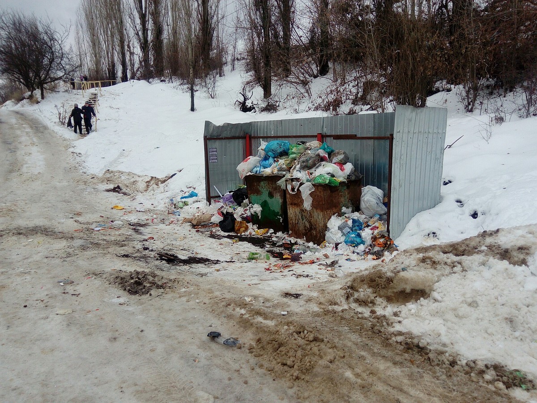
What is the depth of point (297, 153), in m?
7.148
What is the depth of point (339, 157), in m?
6.441
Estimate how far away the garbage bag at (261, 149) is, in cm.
797.7
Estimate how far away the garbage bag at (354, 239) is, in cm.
582.4
